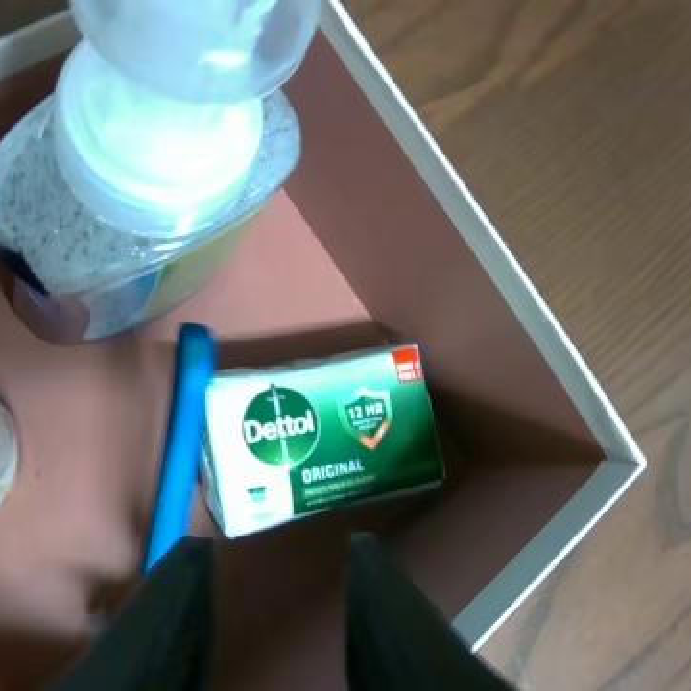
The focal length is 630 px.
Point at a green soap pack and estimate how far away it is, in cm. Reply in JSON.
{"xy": [321, 440], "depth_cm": 21.9}
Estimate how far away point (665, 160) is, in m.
0.32
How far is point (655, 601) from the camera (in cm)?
28.1
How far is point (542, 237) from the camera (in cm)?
29.5
